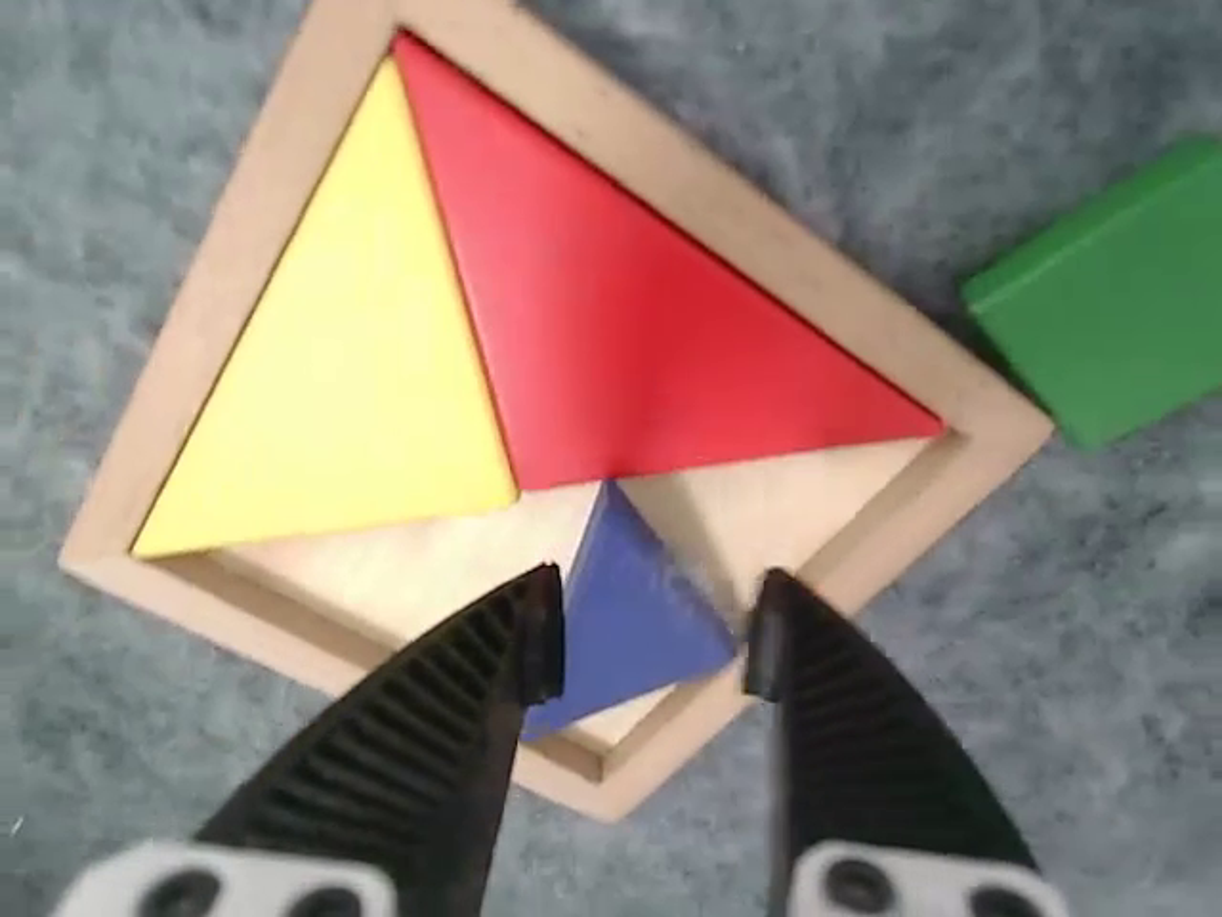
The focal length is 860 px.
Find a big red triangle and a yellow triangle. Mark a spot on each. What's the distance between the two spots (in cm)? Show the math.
Big red triangle: at (638, 358), depth ≈ 12.9 cm
Yellow triangle: at (350, 419), depth ≈ 13.5 cm
Gap in the image plane ≈ 4.6 cm
Depth gap = 13.5 - 12.9 = 0.6 cm
Straight-line distance = √(gap in the image plane² + depth gap²) = √(4.6² + 0.6²) = 4.6 cm
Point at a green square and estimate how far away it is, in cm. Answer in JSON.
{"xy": [1100, 310], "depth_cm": 12.6}
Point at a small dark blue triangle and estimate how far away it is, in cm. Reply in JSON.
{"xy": [642, 631], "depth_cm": 15.3}
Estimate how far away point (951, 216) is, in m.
0.127
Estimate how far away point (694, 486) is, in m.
0.150
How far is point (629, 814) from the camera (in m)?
0.197
